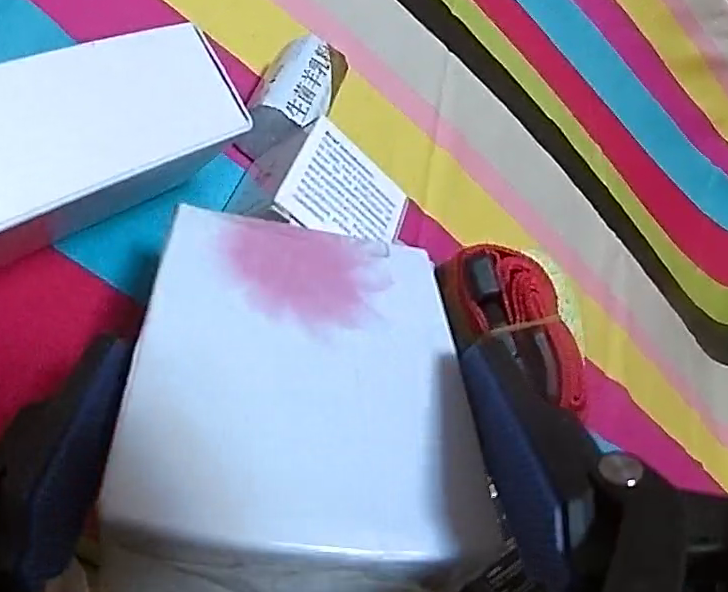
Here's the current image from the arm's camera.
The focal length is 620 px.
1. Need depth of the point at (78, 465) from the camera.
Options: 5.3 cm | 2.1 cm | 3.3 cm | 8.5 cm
8.5 cm
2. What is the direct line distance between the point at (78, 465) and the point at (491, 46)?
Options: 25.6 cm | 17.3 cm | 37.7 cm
37.7 cm
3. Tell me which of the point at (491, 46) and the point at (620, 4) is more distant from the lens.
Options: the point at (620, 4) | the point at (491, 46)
the point at (620, 4)
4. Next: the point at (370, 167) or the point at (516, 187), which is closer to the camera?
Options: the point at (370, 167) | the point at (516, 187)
the point at (370, 167)
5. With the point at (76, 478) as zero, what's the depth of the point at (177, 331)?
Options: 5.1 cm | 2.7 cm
2.7 cm
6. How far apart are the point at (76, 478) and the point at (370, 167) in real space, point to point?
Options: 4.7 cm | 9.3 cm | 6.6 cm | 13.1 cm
13.1 cm
